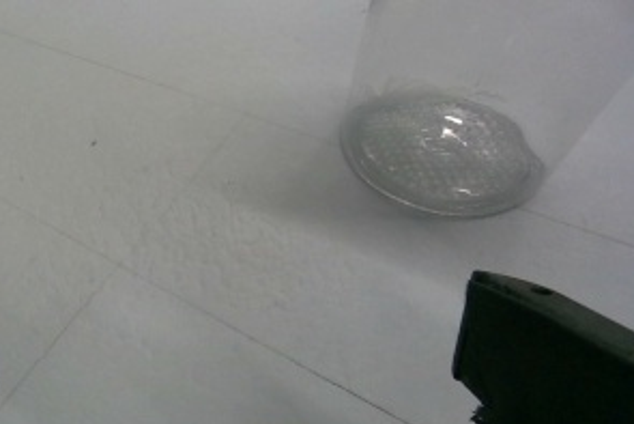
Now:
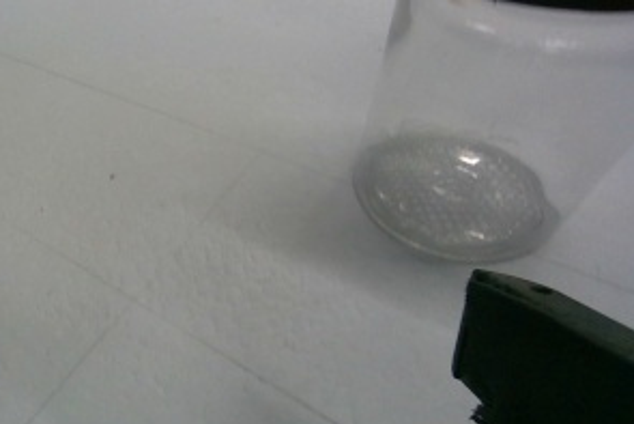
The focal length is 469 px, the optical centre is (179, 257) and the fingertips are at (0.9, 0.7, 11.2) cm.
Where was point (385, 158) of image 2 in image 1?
[372, 117]
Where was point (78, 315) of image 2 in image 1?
[62, 281]
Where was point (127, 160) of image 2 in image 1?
[109, 126]
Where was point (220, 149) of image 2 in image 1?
[204, 113]
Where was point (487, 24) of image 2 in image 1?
out of view
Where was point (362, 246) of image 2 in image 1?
[350, 204]
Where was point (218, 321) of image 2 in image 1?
[205, 283]
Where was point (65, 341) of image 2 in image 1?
[49, 307]
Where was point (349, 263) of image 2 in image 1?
[338, 222]
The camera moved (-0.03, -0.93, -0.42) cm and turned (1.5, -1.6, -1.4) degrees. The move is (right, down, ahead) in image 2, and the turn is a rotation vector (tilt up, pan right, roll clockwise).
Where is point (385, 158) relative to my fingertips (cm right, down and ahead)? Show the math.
Match in image 1: (372, 117)
Lens distortion: small
With the camera's turn undone = (372, 117) rotated by (-1.5, 1.6, 1.4) degrees = (389, 134)
Shift in y = 134 - 158 = -24 px
Pixels from centre = 134 - 257 = -123 px
Depth = (focal length * move down - pixels from centre * move ahead) / shift = (469 * (-0.93) - (-123) * (-0.42)) / (-24) = (-436.17 - 51.66) / (-24) = -487.83 / (-24) = 20.3 cm
Right of the camera = (x - centre x) * depth / focal length = (385 - 179) * 20.3 / 469 = 8.9 cm
Down from the camera = (y - centre y) * depth / focal length = (158 - 257) * 20.3 / 469 = -4.3 cm
From the fingertips = (right, down, depth) - fingertips = (8.9, -4.3, 20.3) - (0.9, 0.7, 11.2) = (8.0, -5.0, 9.1) cm
Between the fingers? no
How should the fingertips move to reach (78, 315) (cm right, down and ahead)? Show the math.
Match in image 1: (62, 281)
Lens distortion: small
With the camera's turn undone = (62, 281) rotated by (-1.5, 1.6, 1.4) degrees = (75, 290)
Shift in y = 290 - 315 = -25 px
Pixels from centre = 290 - 257 = 33 px
Depth = (focal length * move down - pixels from centre * move ahead) / shift = (469 * (-0.93) - 33 * (-0.42)) / (-25) = (-436.17 - (-13.86)) / (-25) = -422.31 / (-25) = 16.9 cm
Right of the camera = (x - centre x) * depth / focal length = (78 - 179) * 16.9 / 469 = -3.6 cm
Down from the camera = (y - centre y) * depth / focal length = (315 - 257) * 16.9 / 469 = 2.1 cm
From the fingertips = (right, down, depth) - fingertips = (-3.6, 2.1, 16.9) - (0.9, 0.7, 11.2) = (-4.5, 1.4, 5.7) cm
Between the fingers? no
